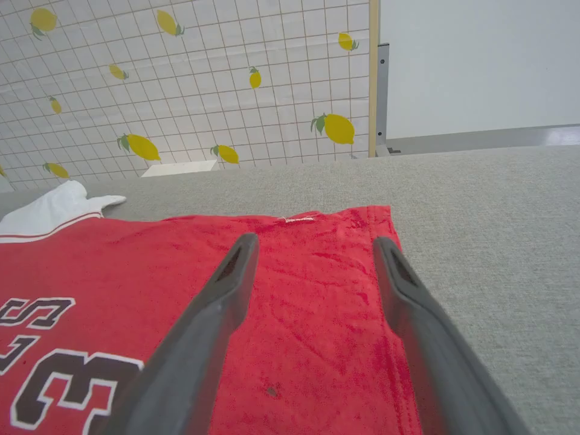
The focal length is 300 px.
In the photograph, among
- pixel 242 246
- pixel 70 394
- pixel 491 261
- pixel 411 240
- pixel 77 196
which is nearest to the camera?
pixel 242 246

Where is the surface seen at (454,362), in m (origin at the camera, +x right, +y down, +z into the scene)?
(0.035, 0.031, 0.061)

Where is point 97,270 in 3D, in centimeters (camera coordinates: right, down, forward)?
(-15.3, 4.3, 24.3)

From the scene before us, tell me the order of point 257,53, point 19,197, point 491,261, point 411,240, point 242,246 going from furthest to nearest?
point 257,53 > point 19,197 > point 411,240 > point 491,261 > point 242,246

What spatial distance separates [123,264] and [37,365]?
0.083 m

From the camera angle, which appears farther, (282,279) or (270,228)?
(270,228)

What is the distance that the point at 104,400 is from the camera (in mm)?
161

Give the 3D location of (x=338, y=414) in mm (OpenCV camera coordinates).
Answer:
(23, 91, 135)

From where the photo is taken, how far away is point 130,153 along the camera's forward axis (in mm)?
945

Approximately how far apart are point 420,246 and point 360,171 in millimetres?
134

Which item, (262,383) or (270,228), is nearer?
(262,383)

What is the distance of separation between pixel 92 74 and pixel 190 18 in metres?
0.321

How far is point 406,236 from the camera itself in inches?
8.81

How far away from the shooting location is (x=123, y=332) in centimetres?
19.2

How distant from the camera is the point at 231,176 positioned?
1.182ft

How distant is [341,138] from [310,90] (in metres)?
0.157

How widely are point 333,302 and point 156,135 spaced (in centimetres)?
87.8

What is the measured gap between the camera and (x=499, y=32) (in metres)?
0.780

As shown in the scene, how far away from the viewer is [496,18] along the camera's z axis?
761 mm

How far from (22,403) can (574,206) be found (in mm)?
403

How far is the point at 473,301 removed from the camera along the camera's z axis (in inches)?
6.75

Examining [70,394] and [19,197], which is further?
[19,197]

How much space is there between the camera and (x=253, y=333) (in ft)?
0.571
